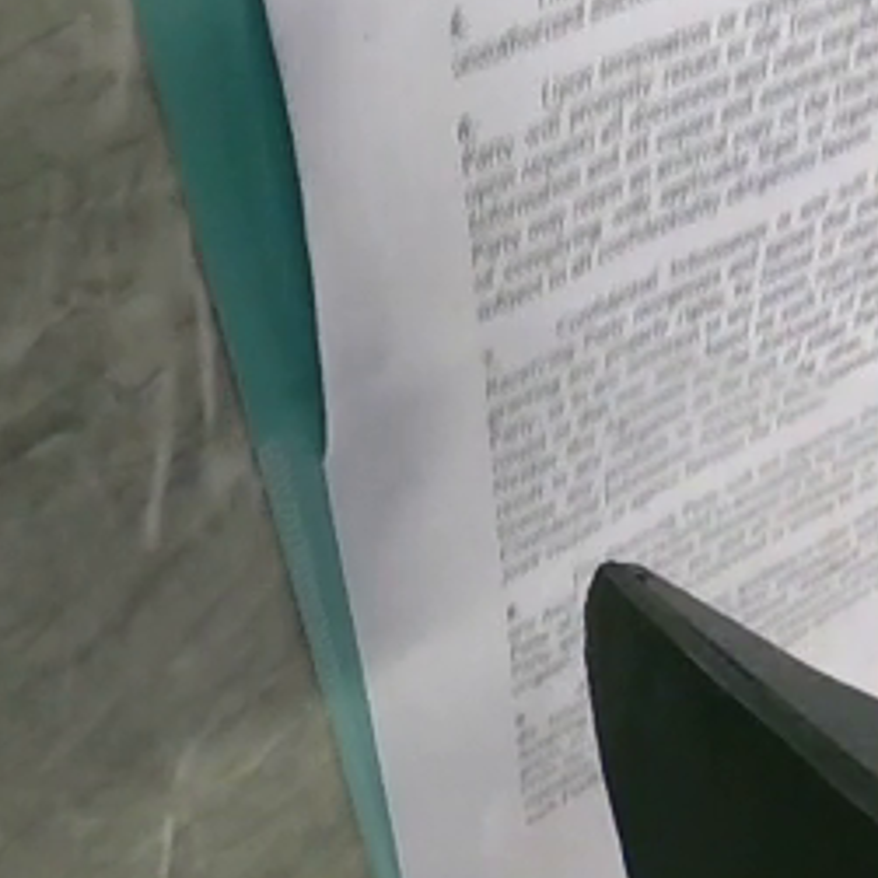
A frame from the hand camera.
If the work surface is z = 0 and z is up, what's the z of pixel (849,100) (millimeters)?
It's 0 mm up.
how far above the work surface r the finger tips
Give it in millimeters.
The tips are 23 mm up.
